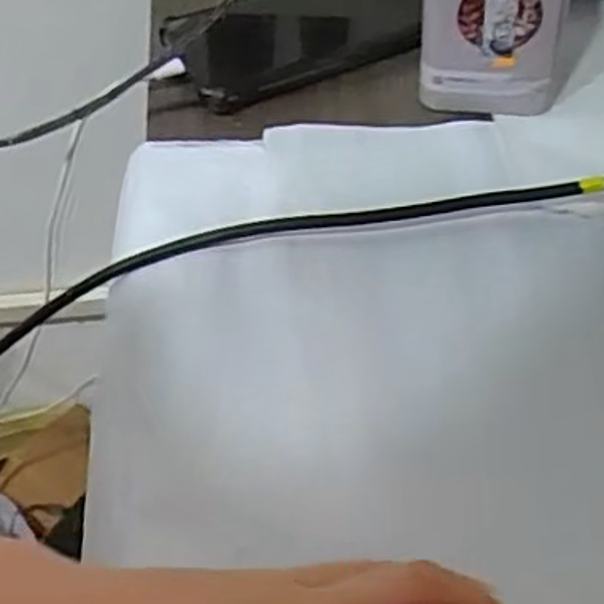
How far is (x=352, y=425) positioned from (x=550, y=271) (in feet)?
0.386

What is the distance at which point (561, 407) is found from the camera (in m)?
0.371

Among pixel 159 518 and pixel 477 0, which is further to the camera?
pixel 477 0

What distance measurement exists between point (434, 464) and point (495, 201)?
0.132 meters

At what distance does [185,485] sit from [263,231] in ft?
0.400

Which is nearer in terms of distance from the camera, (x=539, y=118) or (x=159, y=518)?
(x=159, y=518)

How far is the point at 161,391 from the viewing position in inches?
16.15

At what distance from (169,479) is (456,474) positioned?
0.120 m

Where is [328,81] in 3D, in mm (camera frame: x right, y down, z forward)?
(15, -124, 509)

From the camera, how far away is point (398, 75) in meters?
0.515

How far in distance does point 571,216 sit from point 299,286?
0.137 m

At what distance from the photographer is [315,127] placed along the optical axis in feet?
1.571

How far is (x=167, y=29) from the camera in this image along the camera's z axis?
0.521 m

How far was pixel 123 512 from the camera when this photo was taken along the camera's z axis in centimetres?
38.1

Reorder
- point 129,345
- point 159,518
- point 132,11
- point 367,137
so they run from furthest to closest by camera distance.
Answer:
point 132,11, point 367,137, point 129,345, point 159,518

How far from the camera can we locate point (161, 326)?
423mm

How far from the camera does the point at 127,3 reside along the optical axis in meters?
0.608

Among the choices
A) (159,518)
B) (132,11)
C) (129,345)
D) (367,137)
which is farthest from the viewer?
(132,11)

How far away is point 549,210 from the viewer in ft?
1.429

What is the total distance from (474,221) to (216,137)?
14.5cm

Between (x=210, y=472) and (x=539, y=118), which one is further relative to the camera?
(x=539, y=118)

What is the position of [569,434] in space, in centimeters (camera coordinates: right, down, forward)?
(10.8, 5.4, 36.7)

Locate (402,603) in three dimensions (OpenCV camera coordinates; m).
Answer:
(0.030, 0.089, 0.274)
